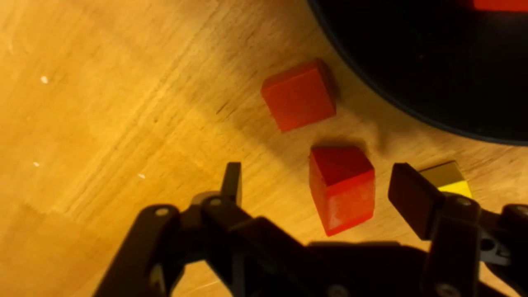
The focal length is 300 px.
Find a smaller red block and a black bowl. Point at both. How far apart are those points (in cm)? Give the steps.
Smaller red block: at (298, 101), depth ≈ 15.8 cm
Black bowl: at (412, 78), depth ≈ 11.3 cm
Difference across the image ≈ 3.7 cm
Depth difference = 15.8 − 11.3 = 4.5 cm
Straight-line distance = √(difference across the image² + depth difference²) = √(3.7² + 4.5²) = 5.8 cm
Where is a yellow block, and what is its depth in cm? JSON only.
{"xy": [445, 175], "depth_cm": 17.8}
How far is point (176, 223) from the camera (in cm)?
10.4
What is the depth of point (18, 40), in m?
0.182
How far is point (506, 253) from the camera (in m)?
0.114
